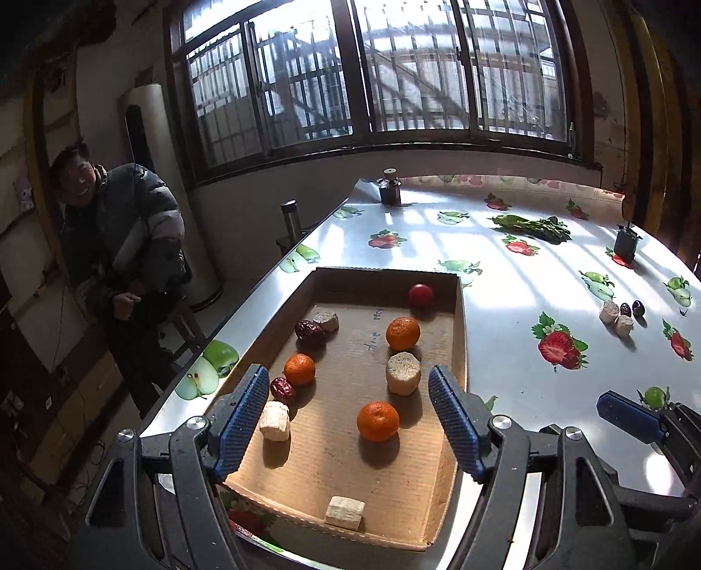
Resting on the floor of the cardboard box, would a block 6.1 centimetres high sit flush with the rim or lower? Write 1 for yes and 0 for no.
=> 0
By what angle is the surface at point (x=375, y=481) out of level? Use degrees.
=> 1 degree.
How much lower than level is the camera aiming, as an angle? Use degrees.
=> 33 degrees.
